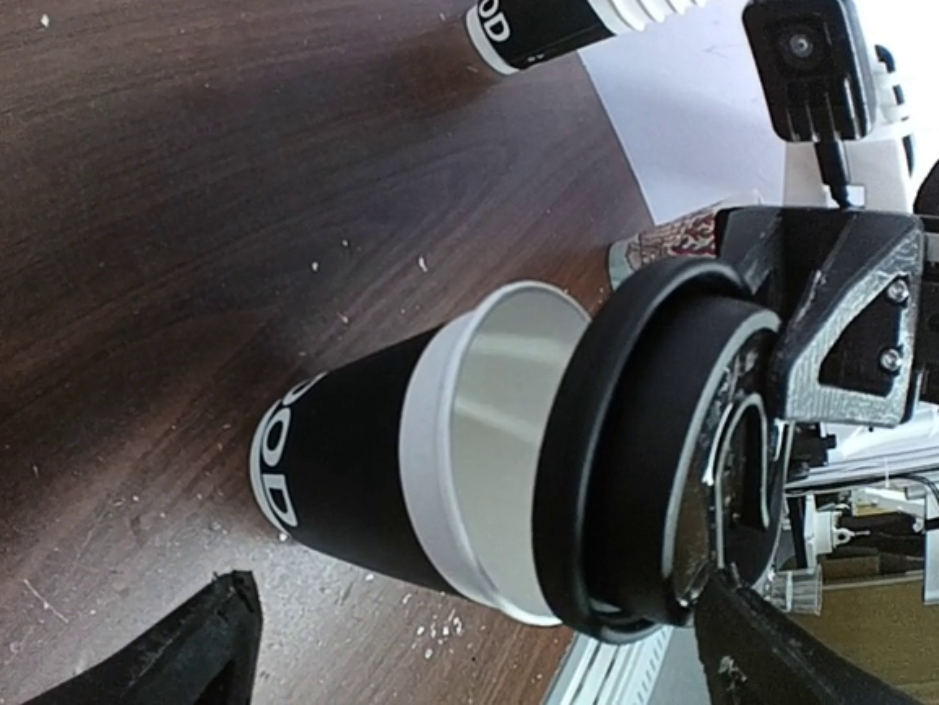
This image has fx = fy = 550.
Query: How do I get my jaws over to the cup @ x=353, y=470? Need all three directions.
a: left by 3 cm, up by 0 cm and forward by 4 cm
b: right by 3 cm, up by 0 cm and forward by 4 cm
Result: a
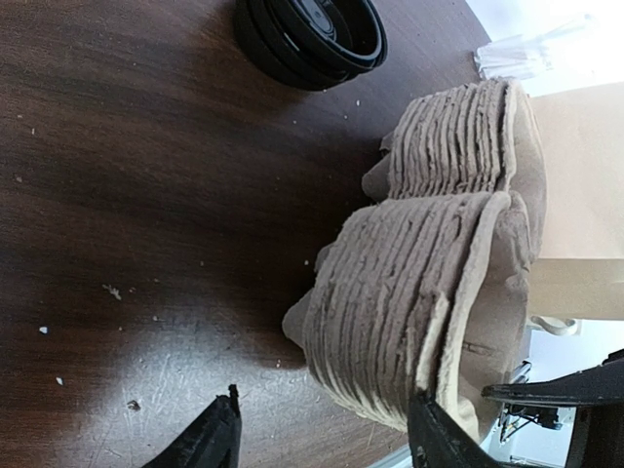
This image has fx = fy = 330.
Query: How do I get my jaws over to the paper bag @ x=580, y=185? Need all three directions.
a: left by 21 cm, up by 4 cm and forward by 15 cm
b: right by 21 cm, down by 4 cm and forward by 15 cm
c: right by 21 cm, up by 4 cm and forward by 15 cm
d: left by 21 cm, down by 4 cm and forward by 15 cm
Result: c
